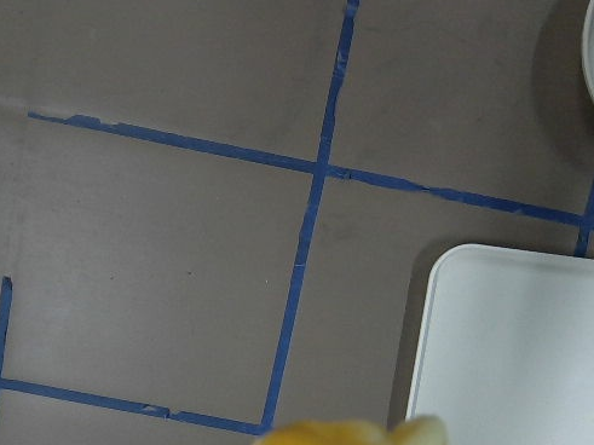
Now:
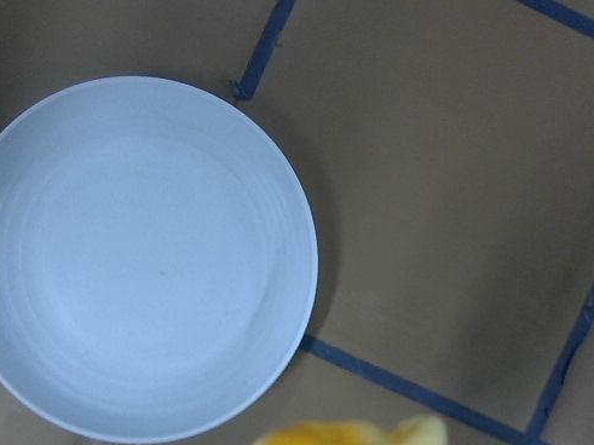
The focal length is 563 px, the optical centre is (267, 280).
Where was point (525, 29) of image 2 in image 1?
out of view
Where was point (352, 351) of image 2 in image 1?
[179, 132]
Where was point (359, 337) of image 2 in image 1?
[181, 121]
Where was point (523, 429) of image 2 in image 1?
[313, 160]
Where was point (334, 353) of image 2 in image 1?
[167, 137]
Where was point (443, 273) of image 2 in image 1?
[227, 60]
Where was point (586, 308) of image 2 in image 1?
[336, 60]
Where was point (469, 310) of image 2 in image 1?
[253, 82]
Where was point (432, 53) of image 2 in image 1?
out of view
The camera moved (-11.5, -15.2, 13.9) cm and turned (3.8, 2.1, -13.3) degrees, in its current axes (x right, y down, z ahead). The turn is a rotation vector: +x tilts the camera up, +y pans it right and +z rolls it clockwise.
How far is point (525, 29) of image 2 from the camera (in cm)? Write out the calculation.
Match in image 1: out of view, so can't triangulate
Depth ≈ 32.7 cm
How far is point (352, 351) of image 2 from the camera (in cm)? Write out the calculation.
Match in image 1: (179, 132)
Lens distortion: small
Corrected for the turn = (179, 132) rotated by (-3.8, -2.1, 13.3) degrees = (191, 152)
Shift in y = 152 − 351 = -199 px
Pixels from centre = 152 − 280 = -128 px
Depth = (focal length × move down − pixels from centre × move ahead) ÷ shift = (563 × (-15.2) − (-128) × 13.9) ÷ (-199) = (-8557.6 − (-1779.2)) ÷ (-199) = -6778.4 ÷ (-199) = 34.1 cm
